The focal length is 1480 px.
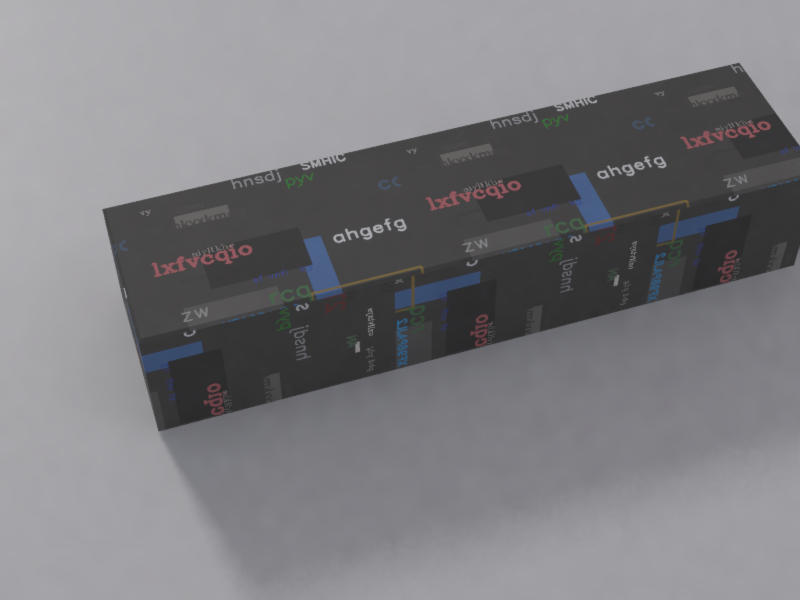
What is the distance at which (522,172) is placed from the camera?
38.5 cm

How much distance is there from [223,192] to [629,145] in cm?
10.7

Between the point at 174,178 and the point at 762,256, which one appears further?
the point at 174,178

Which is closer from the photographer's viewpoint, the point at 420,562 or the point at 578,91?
the point at 420,562

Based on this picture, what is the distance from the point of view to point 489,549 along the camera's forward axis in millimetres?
354

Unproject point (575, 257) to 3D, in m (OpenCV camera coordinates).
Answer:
(0.045, -0.011, 0.378)

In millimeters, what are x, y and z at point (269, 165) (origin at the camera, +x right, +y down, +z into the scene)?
(-39, -40, 440)

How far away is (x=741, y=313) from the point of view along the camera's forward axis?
40.1cm

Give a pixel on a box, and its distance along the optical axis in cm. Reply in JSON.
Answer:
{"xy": [452, 241], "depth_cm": 36.9}

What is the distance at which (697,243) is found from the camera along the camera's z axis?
390mm

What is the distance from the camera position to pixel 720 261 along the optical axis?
399mm

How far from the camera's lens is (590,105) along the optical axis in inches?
15.80

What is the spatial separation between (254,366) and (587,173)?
9.9 centimetres

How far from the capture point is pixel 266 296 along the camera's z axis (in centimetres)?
35.8

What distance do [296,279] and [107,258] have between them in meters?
0.079

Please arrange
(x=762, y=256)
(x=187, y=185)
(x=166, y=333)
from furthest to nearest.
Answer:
(x=187, y=185)
(x=762, y=256)
(x=166, y=333)

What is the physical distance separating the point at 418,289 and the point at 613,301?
0.061 metres

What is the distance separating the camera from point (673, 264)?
39.3 cm
